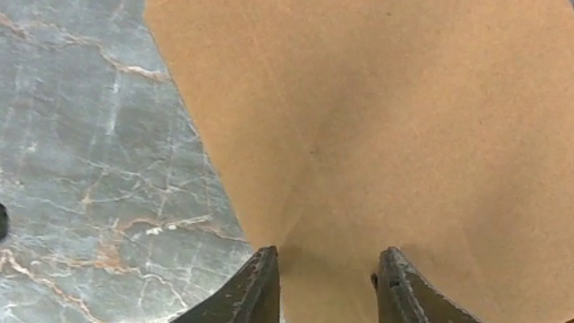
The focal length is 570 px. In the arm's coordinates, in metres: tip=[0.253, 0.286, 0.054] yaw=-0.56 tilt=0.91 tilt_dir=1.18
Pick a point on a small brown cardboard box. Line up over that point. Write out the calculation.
Small brown cardboard box: pixel (388, 75)
Spot straight below the gripper: (330, 258)
Gap right in the picture ≈ 0.014 m
Gap up in the picture ≈ 0.050 m
Picture right, in the arm's axes = (cos(yaw), sin(yaw)) = (cos(-0.56), sin(-0.56)) = (0.847, -0.531)
Picture up, in the arm's axes = (-sin(yaw), cos(yaw)) = (0.531, 0.847)
Move = gap right · picture right + gap up · picture up = 0.014 · (0.847, -0.531) + 0.050 · (0.531, 0.847) = (0.038, 0.035) m
Goal = tip + move = (0.253, 0.286) + (0.038, 0.035) = (0.291, 0.321) m
Distance to move = √(0.038² + 0.035²) = 0.052 m
Lined up before the move (within 0.02 m)? 0.052 ≥ 0.02, so no
